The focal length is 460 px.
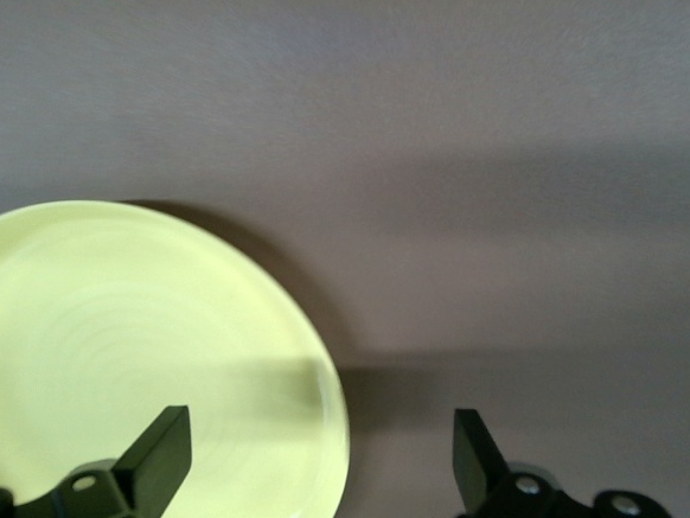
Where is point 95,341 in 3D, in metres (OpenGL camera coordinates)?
(-0.102, -0.034, -0.190)

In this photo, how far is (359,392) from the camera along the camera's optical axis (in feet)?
0.614

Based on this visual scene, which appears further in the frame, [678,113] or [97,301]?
[97,301]

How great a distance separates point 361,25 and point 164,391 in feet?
0.531

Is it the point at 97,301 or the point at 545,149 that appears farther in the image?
the point at 97,301

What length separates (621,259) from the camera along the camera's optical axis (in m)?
0.163

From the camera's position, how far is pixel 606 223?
0.160m

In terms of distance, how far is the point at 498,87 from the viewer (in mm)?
152

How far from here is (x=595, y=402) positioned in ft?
0.584

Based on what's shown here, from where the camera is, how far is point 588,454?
18.4 centimetres

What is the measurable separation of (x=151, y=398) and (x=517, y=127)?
0.180 meters

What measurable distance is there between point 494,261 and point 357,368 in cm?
6.8

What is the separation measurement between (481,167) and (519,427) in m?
0.106

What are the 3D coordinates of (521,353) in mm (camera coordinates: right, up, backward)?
(68, -37, -176)

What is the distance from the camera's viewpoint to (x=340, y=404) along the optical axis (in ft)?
0.576

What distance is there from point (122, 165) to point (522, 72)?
0.481 ft

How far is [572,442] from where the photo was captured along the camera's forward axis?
18.4cm

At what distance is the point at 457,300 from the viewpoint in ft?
0.567

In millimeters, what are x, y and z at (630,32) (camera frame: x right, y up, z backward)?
(92, 73, -144)

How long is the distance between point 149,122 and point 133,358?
3.74 inches
